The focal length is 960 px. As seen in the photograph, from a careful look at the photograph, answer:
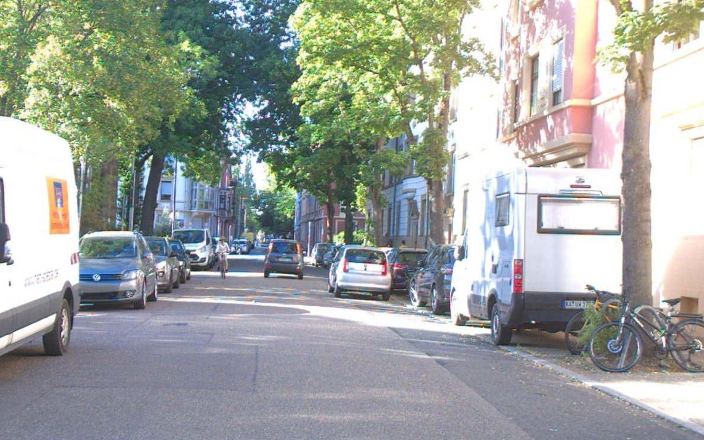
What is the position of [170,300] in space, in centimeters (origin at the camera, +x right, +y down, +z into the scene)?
(-430, 181, 2247)

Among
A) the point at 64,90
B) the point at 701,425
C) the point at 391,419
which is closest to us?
the point at 391,419

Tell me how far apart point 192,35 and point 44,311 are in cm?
4408

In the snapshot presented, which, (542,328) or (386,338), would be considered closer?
(386,338)

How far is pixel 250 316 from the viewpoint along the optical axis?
18.5m

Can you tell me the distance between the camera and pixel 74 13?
23.7 meters

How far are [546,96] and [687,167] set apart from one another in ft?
25.7

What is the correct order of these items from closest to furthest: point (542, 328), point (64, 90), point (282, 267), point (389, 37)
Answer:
point (542, 328), point (64, 90), point (389, 37), point (282, 267)

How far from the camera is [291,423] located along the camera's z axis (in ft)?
25.9

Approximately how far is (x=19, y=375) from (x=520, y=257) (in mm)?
8118

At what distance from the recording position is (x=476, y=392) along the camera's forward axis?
10.6 meters

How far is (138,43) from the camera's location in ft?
81.2

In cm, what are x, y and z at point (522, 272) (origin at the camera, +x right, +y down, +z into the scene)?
(269, 78, 1535)

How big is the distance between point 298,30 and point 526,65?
23.6ft

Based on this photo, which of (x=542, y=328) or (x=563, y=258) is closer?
(x=563, y=258)

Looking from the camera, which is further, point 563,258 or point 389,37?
point 389,37

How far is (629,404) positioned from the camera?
1058 centimetres

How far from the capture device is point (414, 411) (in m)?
8.83

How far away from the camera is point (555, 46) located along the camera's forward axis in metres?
26.3

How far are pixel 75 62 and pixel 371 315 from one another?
9.05 m

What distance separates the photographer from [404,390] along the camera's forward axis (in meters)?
10.2

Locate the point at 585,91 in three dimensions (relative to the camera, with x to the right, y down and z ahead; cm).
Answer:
(576, -302, 2422)

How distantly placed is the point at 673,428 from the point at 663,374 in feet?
12.2
